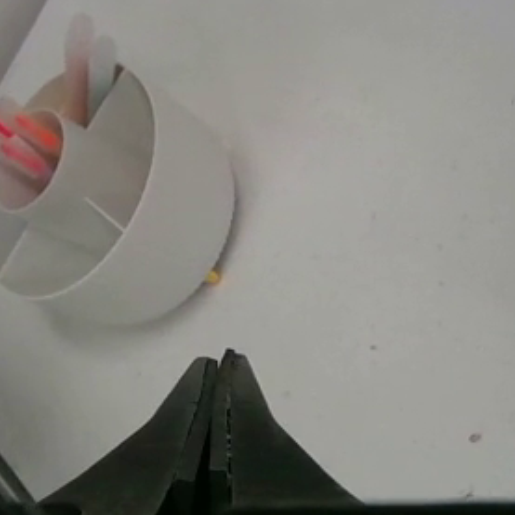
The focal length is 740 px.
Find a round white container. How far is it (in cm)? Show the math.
Position in the image: (93, 238)
Edge pixels: (10, 289), (218, 138)
Apparent size = √((218 - 10)² + (289 - 138)²) = 257 px
Actual size ≈ 15.0 cm
Depth = focal length · actual size / apparent size = 740 · 15.0 / 257 = 43.2 cm
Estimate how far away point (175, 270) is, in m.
0.418
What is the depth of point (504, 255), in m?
0.358
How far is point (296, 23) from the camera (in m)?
0.476
